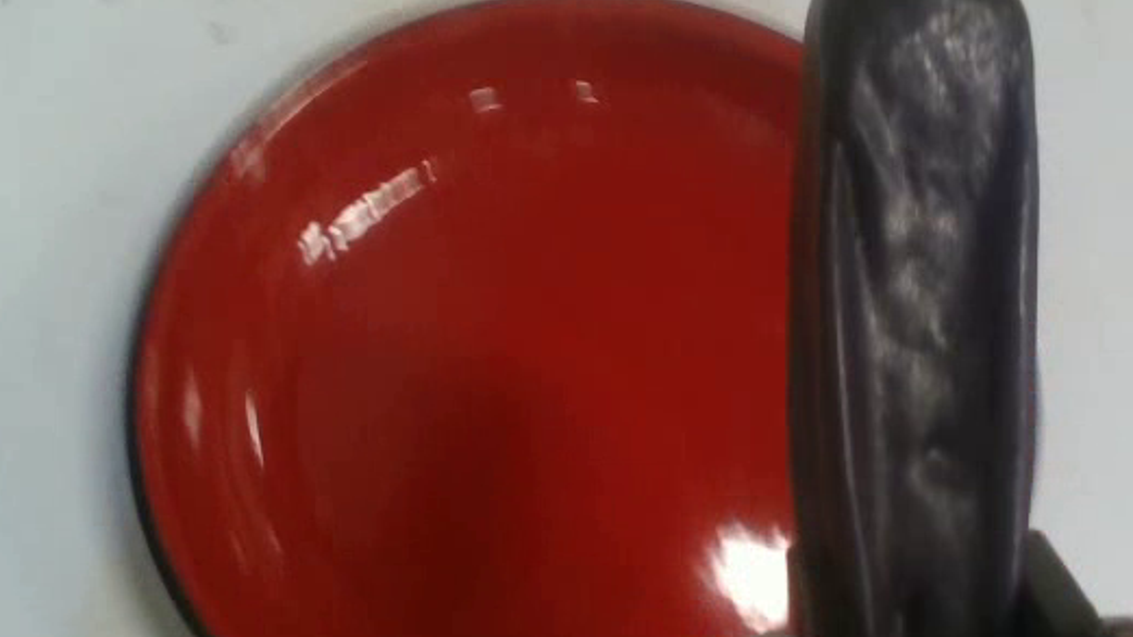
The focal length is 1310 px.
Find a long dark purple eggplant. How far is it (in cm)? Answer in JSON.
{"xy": [914, 207], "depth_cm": 16.7}
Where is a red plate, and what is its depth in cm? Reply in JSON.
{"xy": [459, 446], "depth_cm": 37.5}
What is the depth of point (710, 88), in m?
0.409
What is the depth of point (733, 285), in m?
0.402
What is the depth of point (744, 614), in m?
0.374
